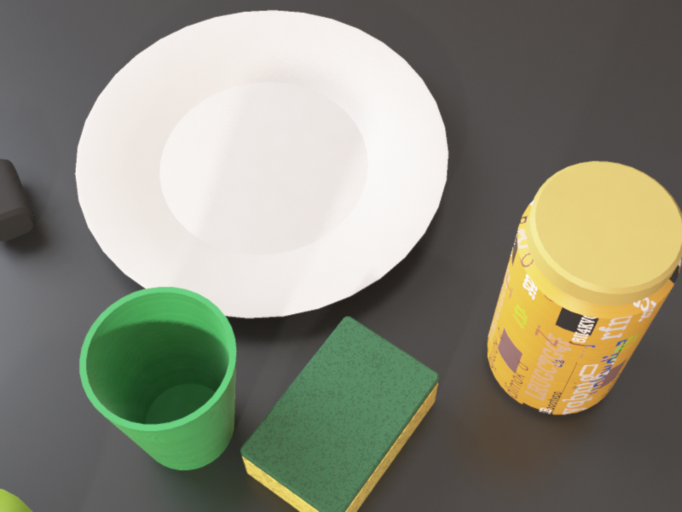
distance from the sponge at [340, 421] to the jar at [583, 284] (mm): 153
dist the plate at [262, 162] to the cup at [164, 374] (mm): 157
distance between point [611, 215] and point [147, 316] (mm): 228
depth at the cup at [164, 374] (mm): 539
